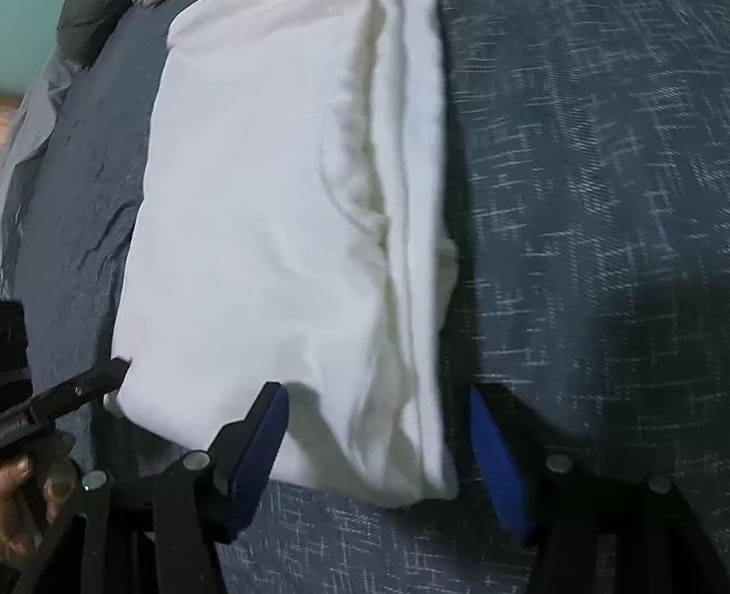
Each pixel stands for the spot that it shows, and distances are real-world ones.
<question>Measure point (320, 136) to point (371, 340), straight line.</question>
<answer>3 in</answer>
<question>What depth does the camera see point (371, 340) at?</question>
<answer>4 in</answer>
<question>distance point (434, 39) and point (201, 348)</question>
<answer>7 in</answer>
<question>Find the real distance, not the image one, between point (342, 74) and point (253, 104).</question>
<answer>2 in</answer>
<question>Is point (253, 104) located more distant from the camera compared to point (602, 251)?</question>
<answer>yes</answer>
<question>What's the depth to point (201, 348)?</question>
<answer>6 in</answer>
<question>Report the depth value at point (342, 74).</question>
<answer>5 in</answer>
